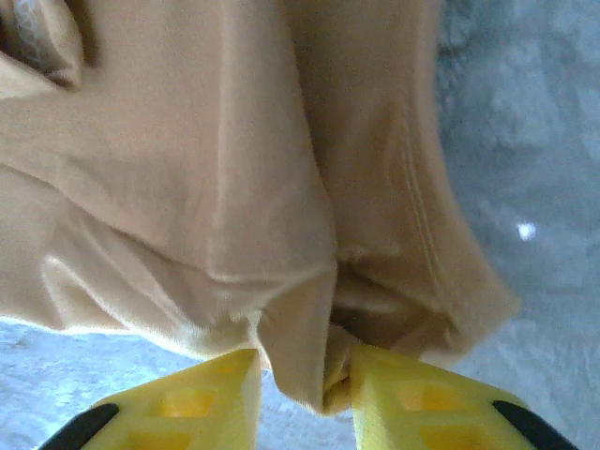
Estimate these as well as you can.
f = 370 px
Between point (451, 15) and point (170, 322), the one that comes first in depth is point (451, 15).
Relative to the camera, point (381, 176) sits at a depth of 8.5 cm.
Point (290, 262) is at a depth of 9.3 cm.
